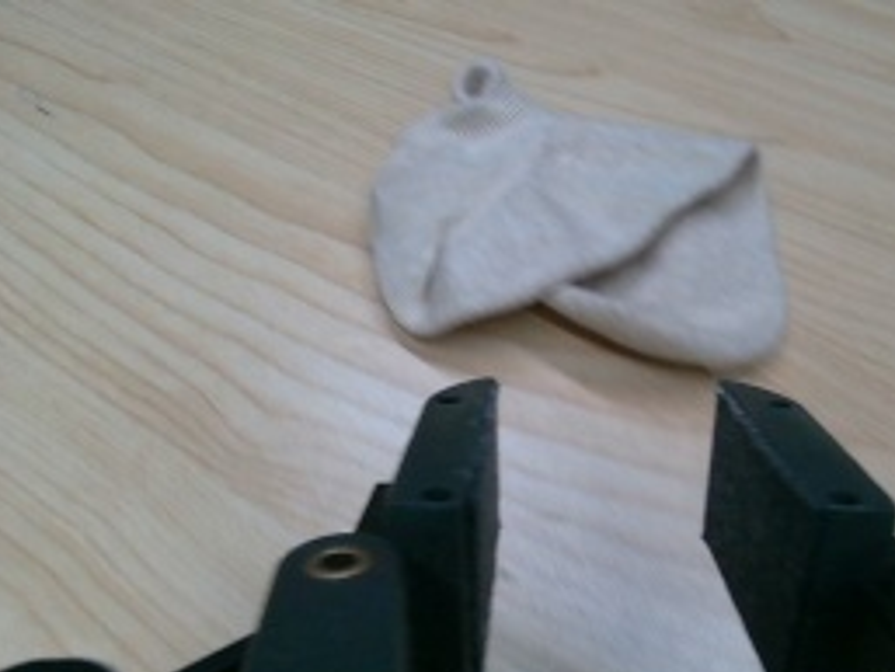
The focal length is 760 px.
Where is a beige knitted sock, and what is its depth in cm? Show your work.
Location: (586, 217)
Edges: (378, 191), (772, 234)
Span in the image = sqrt((772 - 378)**2 + (234 - 191)**2) = 396 px
Physical span ~ 10.5 cm
Depth = focal length * physical span / span in the image = 760 * 10.5 / 396 = 20.2 cm
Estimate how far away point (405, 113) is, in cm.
23.0
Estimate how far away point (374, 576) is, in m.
0.068
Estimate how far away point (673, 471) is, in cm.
16.4
